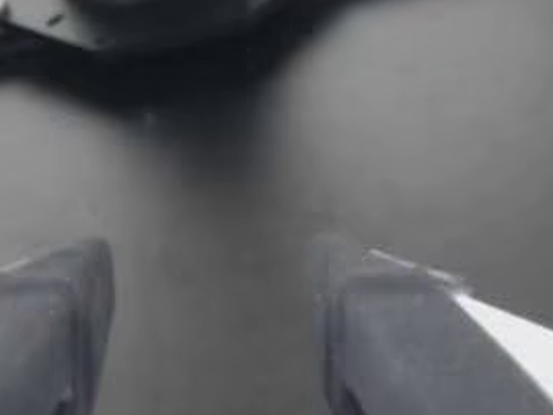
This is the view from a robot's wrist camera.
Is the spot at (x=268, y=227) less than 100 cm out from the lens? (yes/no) Yes
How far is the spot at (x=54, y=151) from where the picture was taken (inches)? 26.0 in
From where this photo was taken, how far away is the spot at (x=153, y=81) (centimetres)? 68.8 cm
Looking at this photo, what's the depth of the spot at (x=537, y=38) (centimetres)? 66.4 cm
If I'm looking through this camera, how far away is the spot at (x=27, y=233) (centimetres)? 61.9 cm
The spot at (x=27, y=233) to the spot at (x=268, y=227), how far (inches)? 4.6 in
